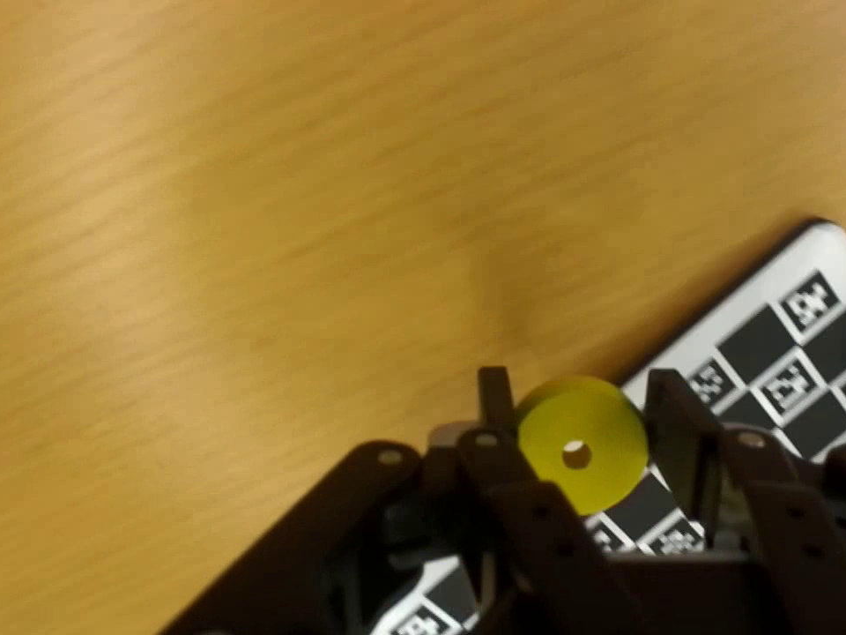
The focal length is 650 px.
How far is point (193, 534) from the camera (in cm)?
20.9
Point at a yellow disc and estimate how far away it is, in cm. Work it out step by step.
Position in the image: (579, 485)
Endpoints: (536, 387), (632, 491)
Size in the image = sqrt((632 - 536)^2 + (491 - 387)^2) = 142 px
Actual size ≈ 3.7 cm
Distance from the camera = focal length * actual size / size in the image = 650 * 3.7 / 142 = 16.9 cm
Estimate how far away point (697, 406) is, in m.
0.143
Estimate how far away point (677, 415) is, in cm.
14.5
